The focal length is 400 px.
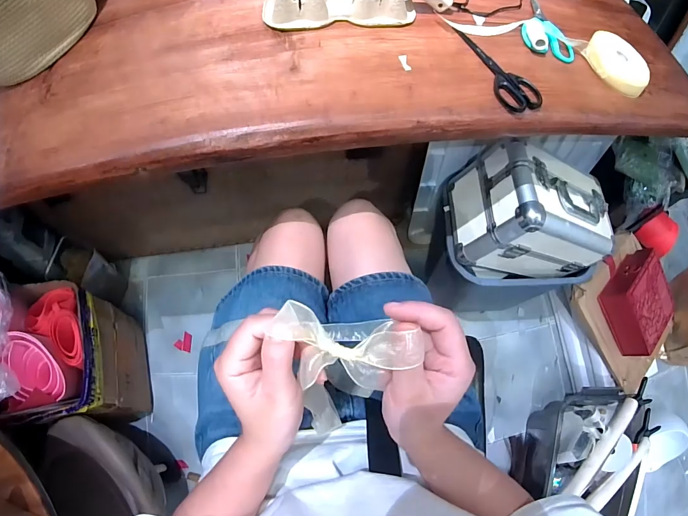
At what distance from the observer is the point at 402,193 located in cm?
99.2

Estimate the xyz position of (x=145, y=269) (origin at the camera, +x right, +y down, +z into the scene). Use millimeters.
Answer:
(-623, 44, 1135)

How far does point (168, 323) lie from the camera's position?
1.074m

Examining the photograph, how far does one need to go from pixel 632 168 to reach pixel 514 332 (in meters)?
0.611

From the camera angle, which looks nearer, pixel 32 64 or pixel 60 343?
pixel 32 64

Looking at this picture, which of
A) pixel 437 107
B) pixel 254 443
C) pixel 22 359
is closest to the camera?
pixel 254 443

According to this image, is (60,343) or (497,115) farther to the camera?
(60,343)

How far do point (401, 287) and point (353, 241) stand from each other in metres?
0.101

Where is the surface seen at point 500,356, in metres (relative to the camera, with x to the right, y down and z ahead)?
(0.461, 0.294, 1.079)

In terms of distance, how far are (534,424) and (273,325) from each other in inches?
40.20

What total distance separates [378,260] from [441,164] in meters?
0.355

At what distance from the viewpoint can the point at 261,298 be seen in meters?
0.537

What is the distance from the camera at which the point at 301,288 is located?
55.3 cm

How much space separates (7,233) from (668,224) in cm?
211.6

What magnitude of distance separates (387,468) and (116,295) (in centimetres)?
105.1

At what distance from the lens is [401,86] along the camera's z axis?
433 mm

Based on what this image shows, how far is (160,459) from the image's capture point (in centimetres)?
88.8

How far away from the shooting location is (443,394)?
0.262 metres

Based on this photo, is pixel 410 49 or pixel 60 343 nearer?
pixel 410 49

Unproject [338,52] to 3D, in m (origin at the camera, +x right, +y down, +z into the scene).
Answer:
(-0.006, -0.258, 0.452)

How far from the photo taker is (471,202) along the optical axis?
72.3 cm

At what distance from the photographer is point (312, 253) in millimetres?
608

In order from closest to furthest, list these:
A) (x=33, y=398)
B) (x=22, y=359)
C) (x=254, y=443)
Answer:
(x=254, y=443)
(x=33, y=398)
(x=22, y=359)
